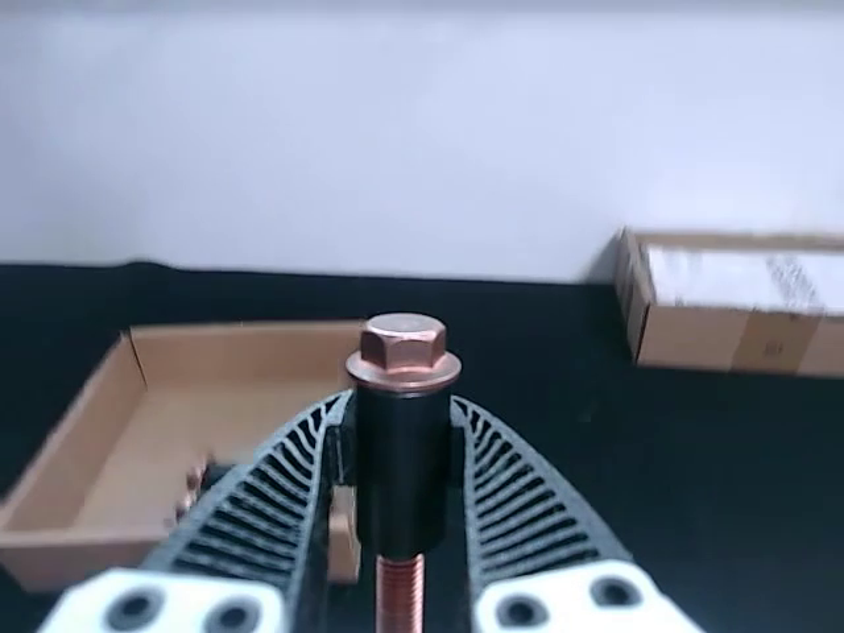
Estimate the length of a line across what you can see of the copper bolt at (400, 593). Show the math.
True span ≈ 1.0 cm
Opposite edges: (376, 593), (422, 593)
Apparent span = 422 - 376 = 46 px
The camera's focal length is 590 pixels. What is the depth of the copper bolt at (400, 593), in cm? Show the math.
Distance from the camera = focal length · true span / apparent span = 590 · 1.0 / 46 = 12.8 cm
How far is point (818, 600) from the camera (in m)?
0.27
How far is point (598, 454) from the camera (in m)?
0.34
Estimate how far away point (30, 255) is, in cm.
54.8
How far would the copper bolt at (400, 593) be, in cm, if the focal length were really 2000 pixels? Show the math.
Distance from the camera = focal length · true span / apparent span = 2000 · 1.0 / 46 = 43.5 cm
